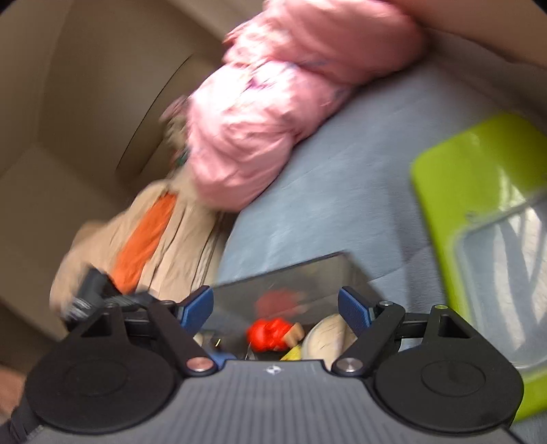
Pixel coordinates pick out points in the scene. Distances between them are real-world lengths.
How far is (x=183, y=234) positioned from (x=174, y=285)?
21.9 cm

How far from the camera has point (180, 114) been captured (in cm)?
162.8

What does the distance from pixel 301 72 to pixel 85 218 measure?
10.690ft

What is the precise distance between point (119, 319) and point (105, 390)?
0.106 ft

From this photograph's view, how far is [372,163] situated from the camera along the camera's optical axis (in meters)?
0.462

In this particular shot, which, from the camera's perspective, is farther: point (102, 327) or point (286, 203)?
point (286, 203)

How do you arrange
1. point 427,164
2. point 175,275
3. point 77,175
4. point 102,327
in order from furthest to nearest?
point 77,175, point 175,275, point 427,164, point 102,327

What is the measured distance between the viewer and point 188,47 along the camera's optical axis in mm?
1563

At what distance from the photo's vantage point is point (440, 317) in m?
0.074

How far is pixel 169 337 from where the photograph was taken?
6.6 centimetres

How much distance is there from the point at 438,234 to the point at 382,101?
47.3 centimetres

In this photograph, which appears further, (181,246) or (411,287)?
(181,246)

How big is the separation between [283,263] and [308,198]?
0.163 m

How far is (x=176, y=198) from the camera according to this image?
3.446 ft

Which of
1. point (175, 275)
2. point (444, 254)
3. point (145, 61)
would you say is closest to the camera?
point (444, 254)

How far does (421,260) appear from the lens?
0.920 feet

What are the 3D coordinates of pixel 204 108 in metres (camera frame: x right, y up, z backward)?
(-0.223, 0.385, -0.685)

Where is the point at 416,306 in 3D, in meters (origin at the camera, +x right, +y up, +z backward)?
(0.157, -0.082, -0.252)

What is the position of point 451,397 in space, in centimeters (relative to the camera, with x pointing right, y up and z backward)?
(4.0, -3.7, -3.9)

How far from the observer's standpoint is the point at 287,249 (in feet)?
1.680

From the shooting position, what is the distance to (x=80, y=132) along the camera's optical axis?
6.986 feet

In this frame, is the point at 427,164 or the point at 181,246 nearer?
the point at 427,164

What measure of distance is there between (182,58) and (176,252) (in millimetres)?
1720
